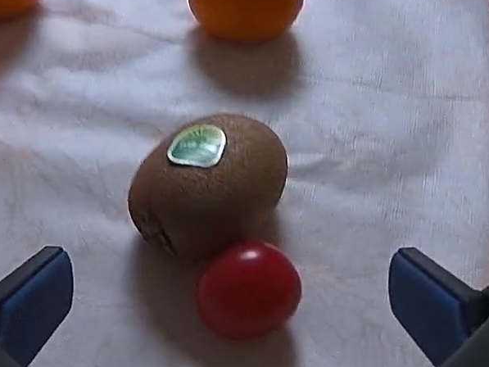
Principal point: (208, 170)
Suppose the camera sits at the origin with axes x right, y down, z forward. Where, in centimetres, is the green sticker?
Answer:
[-0.9, 1.2, 20.5]
